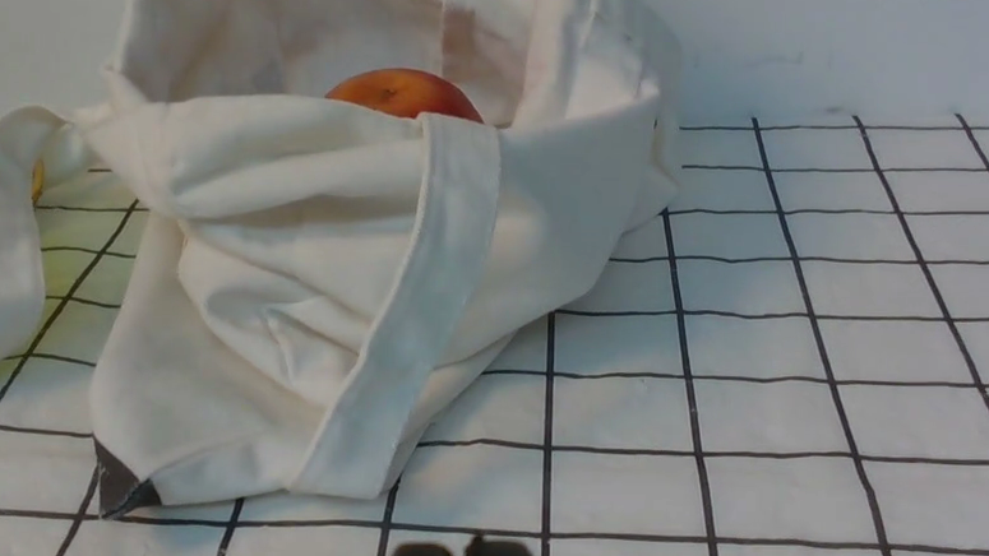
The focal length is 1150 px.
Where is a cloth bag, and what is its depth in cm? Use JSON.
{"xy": [334, 268], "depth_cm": 37.4}
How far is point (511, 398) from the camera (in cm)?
41.7
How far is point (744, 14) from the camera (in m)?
0.571
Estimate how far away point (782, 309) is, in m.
0.462
